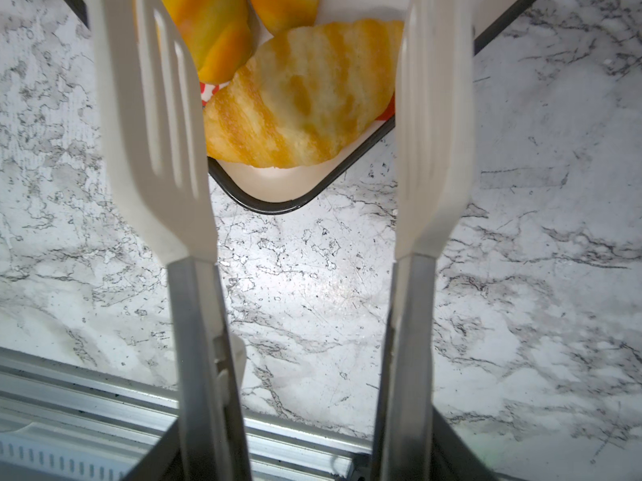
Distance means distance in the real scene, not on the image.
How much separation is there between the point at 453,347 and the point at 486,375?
0.038 metres

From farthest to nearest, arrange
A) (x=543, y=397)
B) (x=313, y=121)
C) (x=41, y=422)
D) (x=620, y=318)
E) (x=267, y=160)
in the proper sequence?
(x=41, y=422)
(x=543, y=397)
(x=620, y=318)
(x=267, y=160)
(x=313, y=121)

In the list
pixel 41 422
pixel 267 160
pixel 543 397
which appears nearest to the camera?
pixel 267 160

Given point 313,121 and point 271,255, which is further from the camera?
point 271,255

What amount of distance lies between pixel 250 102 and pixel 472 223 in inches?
6.73

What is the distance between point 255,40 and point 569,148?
221mm

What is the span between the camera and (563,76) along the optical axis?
0.571 feet

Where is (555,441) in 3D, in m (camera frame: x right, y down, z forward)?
(0.206, 0.165, 0.249)

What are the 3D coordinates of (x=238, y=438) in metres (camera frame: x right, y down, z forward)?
(-0.020, 0.045, 0.066)

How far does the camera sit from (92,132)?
0.193 m

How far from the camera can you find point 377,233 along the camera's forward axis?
0.206 m

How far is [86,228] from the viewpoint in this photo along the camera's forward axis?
21.3 cm

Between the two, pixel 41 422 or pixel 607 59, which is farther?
pixel 41 422

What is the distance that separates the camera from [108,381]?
0.831 ft

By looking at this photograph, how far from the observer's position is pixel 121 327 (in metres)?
0.237

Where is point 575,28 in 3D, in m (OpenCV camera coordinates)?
(0.157, -0.123, 0.167)

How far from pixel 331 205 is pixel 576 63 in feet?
0.580

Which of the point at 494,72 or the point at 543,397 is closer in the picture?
the point at 494,72

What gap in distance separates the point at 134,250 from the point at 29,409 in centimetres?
21.0

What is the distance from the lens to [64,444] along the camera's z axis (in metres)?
0.273

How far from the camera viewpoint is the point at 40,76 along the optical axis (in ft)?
0.604

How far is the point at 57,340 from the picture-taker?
24.3 centimetres

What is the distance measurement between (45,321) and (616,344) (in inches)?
19.02
